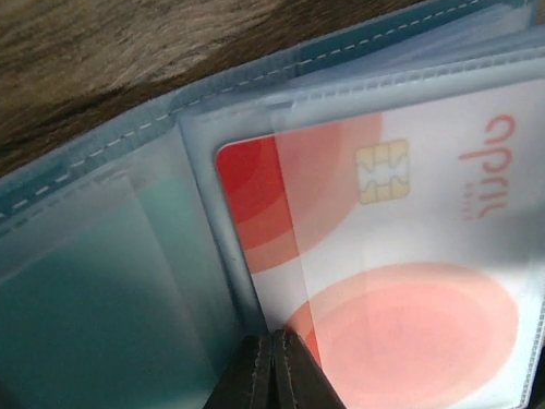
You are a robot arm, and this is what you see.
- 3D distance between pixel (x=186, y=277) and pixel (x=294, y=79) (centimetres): 3.9
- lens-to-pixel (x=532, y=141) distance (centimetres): 7.1
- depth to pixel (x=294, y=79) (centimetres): 6.9
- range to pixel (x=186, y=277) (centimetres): 7.7
